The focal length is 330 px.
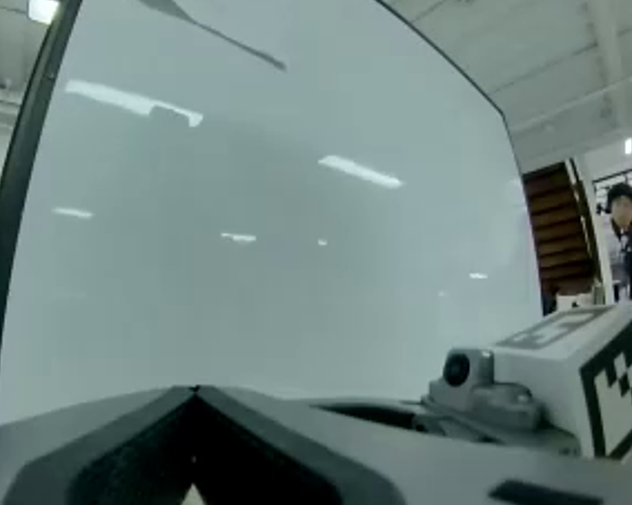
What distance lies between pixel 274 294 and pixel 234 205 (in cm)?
8.4

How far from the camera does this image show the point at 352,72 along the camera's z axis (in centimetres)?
45.1

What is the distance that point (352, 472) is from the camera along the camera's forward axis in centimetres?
6.7

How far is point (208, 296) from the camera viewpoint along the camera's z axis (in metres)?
0.24

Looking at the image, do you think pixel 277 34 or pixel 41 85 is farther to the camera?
pixel 277 34

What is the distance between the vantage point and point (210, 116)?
0.27 metres

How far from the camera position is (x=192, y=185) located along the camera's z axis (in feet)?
0.81

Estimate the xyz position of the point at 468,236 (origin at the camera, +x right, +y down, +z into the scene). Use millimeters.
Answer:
(274, -25, 622)

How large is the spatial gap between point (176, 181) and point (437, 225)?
416mm

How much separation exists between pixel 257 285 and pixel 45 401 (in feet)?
0.59

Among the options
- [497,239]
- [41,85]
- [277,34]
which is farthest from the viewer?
[497,239]

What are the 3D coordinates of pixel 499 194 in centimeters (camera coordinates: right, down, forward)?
(45.0, -13.2, 82.6)

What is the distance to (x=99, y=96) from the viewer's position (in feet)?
0.65

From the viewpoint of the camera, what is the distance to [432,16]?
1.99 metres

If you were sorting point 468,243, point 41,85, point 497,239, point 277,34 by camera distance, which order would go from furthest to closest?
1. point 497,239
2. point 468,243
3. point 277,34
4. point 41,85

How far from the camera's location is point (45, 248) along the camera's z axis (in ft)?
0.53

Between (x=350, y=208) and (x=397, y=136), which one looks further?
(x=397, y=136)

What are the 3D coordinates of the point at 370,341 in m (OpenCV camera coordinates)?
(0.061, 0.095, 0.375)

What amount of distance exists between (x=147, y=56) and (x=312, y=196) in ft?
0.67

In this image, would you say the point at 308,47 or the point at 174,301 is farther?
the point at 308,47

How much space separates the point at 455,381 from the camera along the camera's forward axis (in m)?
0.19

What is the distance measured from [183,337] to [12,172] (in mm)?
164

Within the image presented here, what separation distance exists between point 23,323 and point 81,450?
14.9cm
